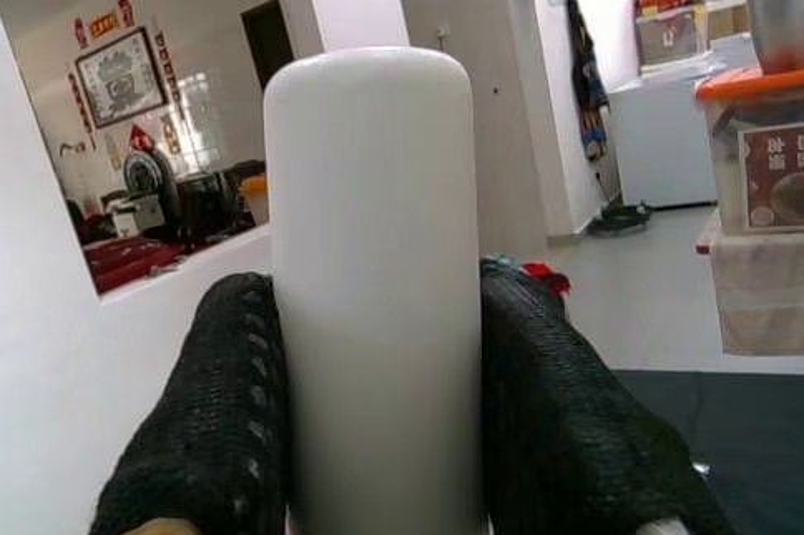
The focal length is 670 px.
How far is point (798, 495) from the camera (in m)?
0.575
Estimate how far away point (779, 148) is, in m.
1.116
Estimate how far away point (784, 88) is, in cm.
108.2
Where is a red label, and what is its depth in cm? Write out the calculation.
Location: (794, 163)
Edges: (793, 124), (802, 229)
Size in the image = √((802 − 793)² + (229 − 124)²) = 105 px
Real size ≈ 18.1 cm
Depth = focal length × real size / size in the image = 670 × 18.1 / 105 = 115.5 cm
